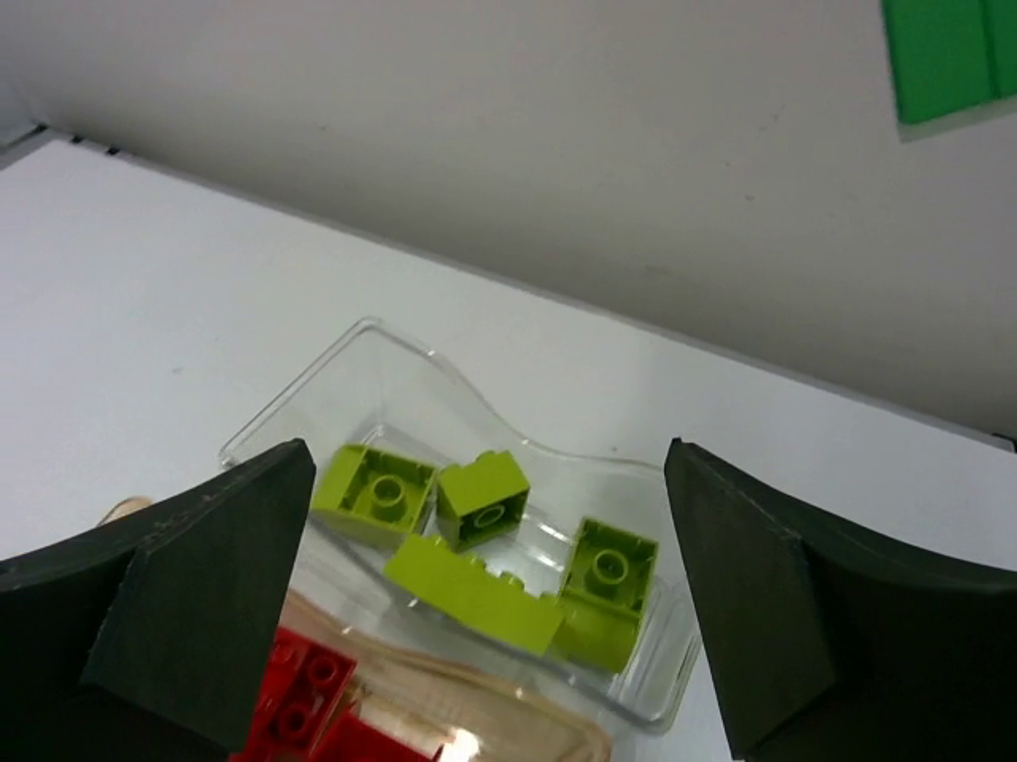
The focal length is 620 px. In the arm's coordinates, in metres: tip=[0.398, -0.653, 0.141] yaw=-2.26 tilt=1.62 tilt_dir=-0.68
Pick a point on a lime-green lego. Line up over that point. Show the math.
Lime-green lego: at (453, 583)
Spot straight below the gripper: (474, 602)
Offset right in the picture ≈ -0.008 m
Offset up in the picture ≈ 0.006 m
Picture right, in the arm's axes = (cos(yaw), sin(yaw)) = (cos(-2.26), sin(-2.26)) = (-0.636, -0.772)
Picture up, in the arm's axes = (-sin(yaw), cos(yaw)) = (0.772, -0.636)
Move = offset right × picture right + offset up × picture up = -0.008 × (-0.636, -0.772) + 0.006 × (0.772, -0.636) = (0.010, 0.002) m
Goal = tip + move = (0.398, -0.653) + (0.010, 0.002) = (0.408, -0.651) m
Distance to move = √(0.010² + 0.002²) = 0.010 m
Already lined up (within 0.02 m)? 0.010 < 0.02, so yes
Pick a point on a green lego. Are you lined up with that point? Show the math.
Green lego: at (372, 496)
Spot straight below the gripper: (474, 602)
Offset right in the picture ≈ -0.041 m
Offset up in the picture ≈ 0.044 m
Picture right, in the arm's axes = (cos(yaw), sin(yaw)) = (cos(-2.26), sin(-2.26)) = (-0.636, -0.772)
Picture up, in the arm's axes = (-sin(yaw), cos(yaw)) = (0.772, -0.636)
Move = offset right × picture right + offset up × picture up = -0.041 × (-0.636, -0.772) + 0.044 × (0.772, -0.636) = (0.060, 0.004) m
Goal = tip + move = (0.398, -0.653) + (0.060, 0.004) = (0.458, -0.649) m
Distance to move = √(0.060² + 0.004²) = 0.060 m
Lined up (within 0.02 m)? 0.060 ≥ 0.02, so no
